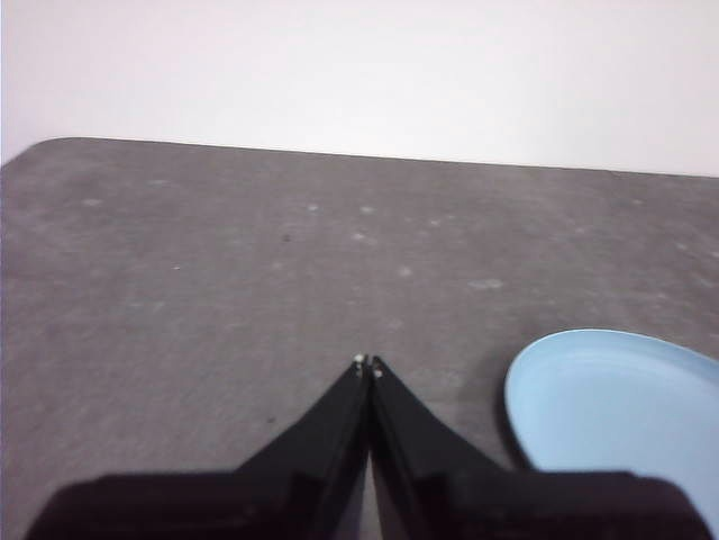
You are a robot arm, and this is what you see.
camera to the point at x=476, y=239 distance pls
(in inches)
22.5 inches
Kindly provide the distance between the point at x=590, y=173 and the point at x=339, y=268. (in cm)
51.2 centimeters
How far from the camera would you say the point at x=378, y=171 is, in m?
0.725 meters
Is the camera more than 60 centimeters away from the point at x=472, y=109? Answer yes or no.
yes
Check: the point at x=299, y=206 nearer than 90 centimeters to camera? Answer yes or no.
yes
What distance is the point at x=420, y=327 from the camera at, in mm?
418 millimeters
